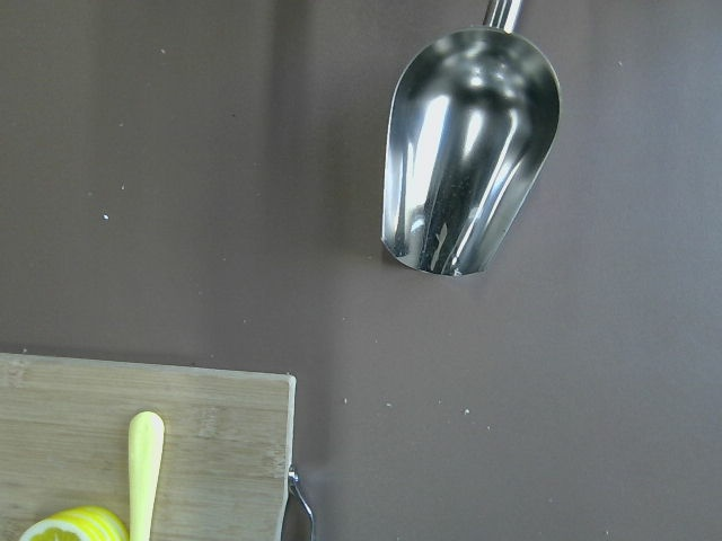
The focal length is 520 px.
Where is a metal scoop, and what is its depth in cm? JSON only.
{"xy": [470, 152], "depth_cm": 31.6}
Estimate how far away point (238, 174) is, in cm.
34.9
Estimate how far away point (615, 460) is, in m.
0.337
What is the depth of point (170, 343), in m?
0.354
